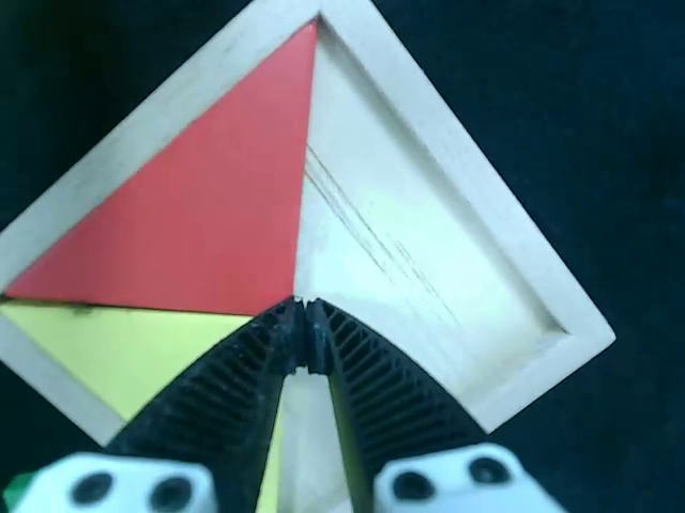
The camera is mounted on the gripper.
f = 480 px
- Which has more distance from the camera: point (152, 401) or point (679, 51)?
(A) point (152, 401)
(B) point (679, 51)
- B
- Measure how far point (550, 144) and point (74, 370) are from each other.
(A) 0.065 metres
(B) 0.132 metres
- B
- Any idea how far point (152, 401) is from point (295, 414)?
(A) 0.051 metres
(B) 0.025 metres
- A
- How far into the scene is point (550, 144), counting from the camera?
(A) 0.124 metres
(B) 0.069 metres
- A
- depth from camera for point (295, 414)
(A) 0.242 metres
(B) 0.133 metres
(C) 0.799 metres
(D) 0.440 metres
- B
